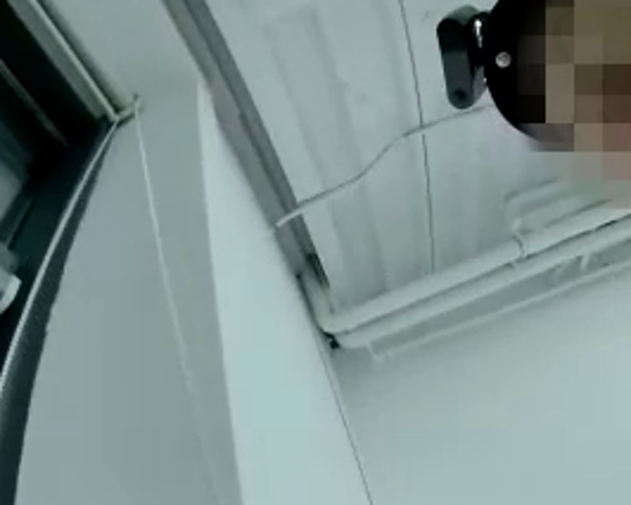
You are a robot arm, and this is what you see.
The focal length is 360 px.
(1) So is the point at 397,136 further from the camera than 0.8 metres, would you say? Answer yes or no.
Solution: Yes.
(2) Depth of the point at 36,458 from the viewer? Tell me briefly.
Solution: About 0.23 metres from the camera.
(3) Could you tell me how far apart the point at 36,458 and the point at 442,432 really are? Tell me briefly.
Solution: Best guess: 1.72 metres.
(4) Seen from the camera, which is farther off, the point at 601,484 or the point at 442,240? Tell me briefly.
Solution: That would be the point at 442,240.
